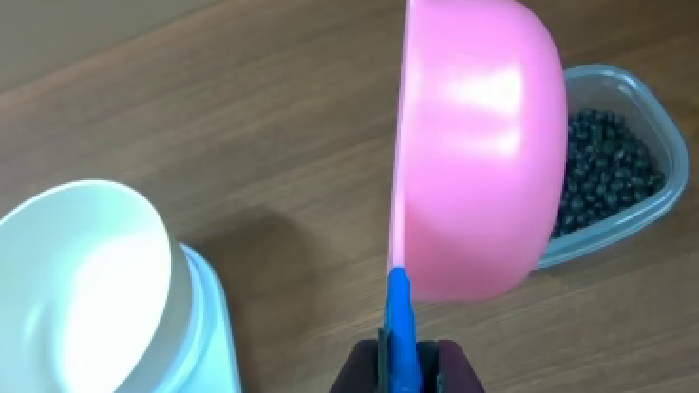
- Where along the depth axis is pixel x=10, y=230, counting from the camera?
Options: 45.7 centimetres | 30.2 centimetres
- 45.7 centimetres
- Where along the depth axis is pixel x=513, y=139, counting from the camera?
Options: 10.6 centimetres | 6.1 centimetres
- 10.6 centimetres
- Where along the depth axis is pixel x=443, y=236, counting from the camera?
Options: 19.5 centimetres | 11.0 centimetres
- 11.0 centimetres
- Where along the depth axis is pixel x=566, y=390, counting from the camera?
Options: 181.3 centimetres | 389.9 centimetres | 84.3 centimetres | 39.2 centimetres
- 39.2 centimetres
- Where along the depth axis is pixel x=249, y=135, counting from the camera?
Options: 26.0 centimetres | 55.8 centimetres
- 55.8 centimetres
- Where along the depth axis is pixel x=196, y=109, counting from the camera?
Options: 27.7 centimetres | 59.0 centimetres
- 59.0 centimetres
